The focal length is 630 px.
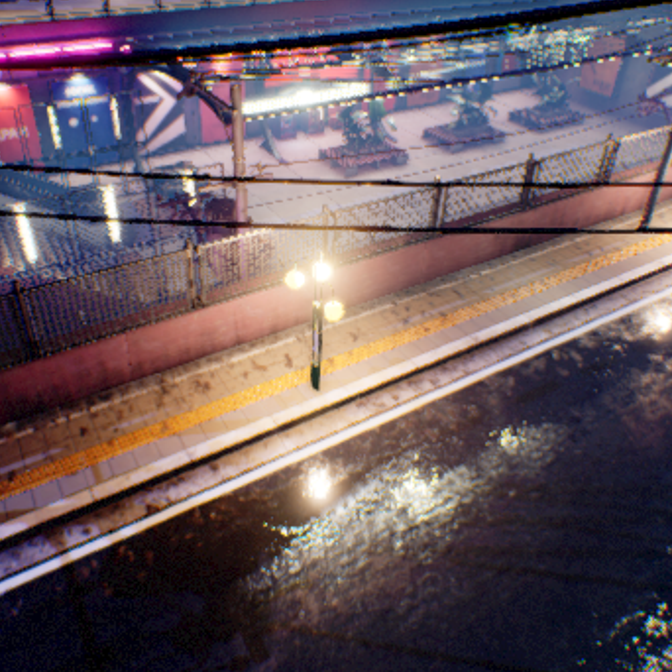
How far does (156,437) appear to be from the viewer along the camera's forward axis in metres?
9.51

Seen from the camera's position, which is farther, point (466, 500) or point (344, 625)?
point (466, 500)

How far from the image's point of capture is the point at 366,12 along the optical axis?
34.1 meters

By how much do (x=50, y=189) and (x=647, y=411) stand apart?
78.7 feet

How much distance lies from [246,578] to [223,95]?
29.3 m

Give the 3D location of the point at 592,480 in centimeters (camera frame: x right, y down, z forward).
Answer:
(372, 203, 962)

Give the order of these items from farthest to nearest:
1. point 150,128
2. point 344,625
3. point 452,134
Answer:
point 452,134, point 150,128, point 344,625

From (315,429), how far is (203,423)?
1737 millimetres

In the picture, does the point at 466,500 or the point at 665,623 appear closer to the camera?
the point at 665,623

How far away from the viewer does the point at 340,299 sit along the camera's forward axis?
11967mm

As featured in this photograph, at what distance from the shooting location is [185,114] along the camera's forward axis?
3183 cm

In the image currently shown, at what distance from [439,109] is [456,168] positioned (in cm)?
970

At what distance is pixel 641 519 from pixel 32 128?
95.6 ft

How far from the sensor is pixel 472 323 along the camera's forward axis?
39.7 ft

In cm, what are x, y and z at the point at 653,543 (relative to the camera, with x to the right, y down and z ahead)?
(418, 267, 886)

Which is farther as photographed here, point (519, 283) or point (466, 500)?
point (519, 283)

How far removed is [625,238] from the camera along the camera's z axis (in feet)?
49.1

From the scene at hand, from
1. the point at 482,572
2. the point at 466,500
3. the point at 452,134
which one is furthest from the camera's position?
the point at 452,134

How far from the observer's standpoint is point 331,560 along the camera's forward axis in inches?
330

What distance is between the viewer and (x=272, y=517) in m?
8.82

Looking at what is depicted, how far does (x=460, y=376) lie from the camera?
1124cm

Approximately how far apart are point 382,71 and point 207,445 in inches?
715

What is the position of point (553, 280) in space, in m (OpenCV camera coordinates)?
(4.56, -1.26, 13.41)
